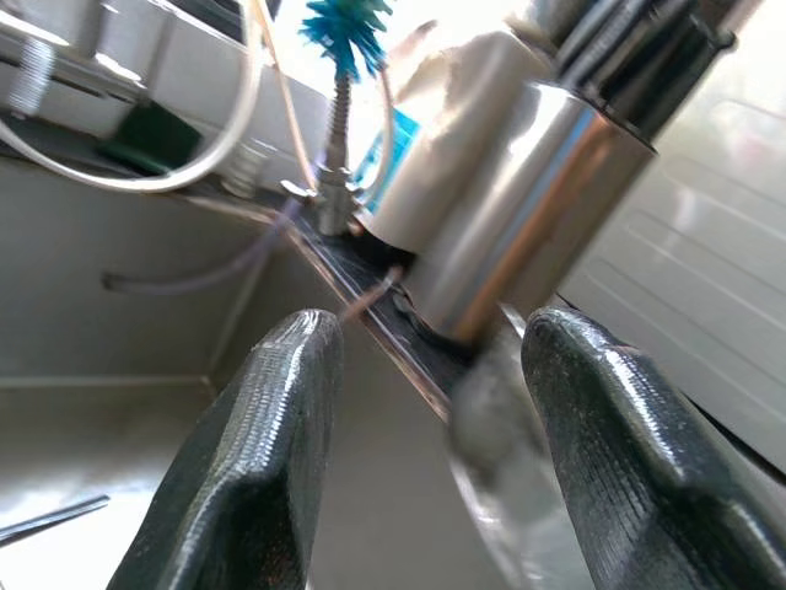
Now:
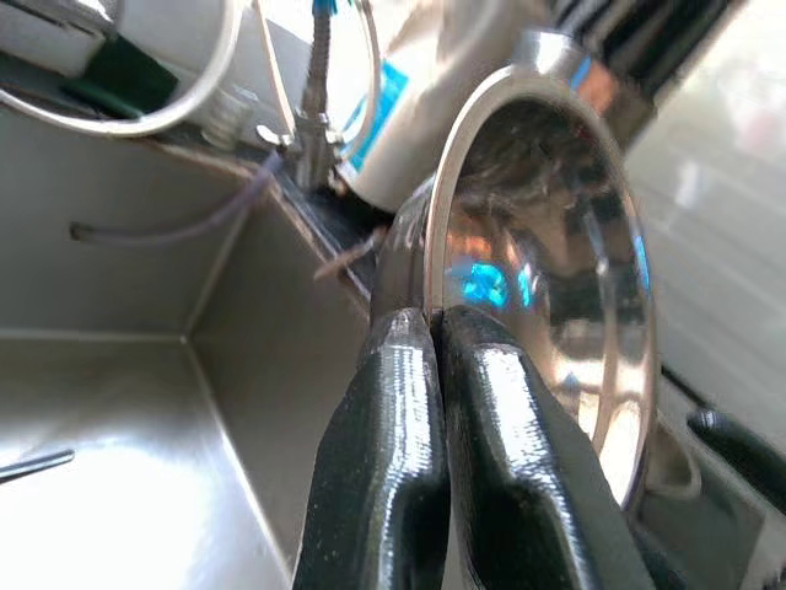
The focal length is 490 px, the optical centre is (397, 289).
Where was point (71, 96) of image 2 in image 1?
[105, 157]
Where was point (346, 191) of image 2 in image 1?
[363, 232]
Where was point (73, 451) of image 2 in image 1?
[107, 496]
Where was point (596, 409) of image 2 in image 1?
hidden
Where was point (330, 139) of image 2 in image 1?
[351, 188]
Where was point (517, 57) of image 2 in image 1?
[521, 106]
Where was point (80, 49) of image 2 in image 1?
[114, 114]
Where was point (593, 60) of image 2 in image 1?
[594, 109]
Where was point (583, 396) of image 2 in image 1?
hidden
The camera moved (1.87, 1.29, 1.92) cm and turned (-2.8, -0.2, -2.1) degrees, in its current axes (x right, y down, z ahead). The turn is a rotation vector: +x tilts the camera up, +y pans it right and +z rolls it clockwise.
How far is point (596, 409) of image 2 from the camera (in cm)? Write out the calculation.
Same point in image 1: hidden, so can't triangulate
Estimated depth ≈ 19.7 cm
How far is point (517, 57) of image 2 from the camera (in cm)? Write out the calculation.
Same point in image 1: (521, 106)
Lens distortion: small
With the camera's turn undone = (521, 106) rotated by (2.8, 0.2, 2.1) degrees = (532, 83)
Disparity in y = 83 - 57 = 26 px
Pixels from centre = 83 - 289 = -206 px
Depth = (focal length × move down - pixels from centre × move ahead) / disparity = (490 × 1.29 - (-206) × 1.92) / 26 = (632.1 - (-395.52)) / 26 = 1027.62 / 26 = 39.5 cm
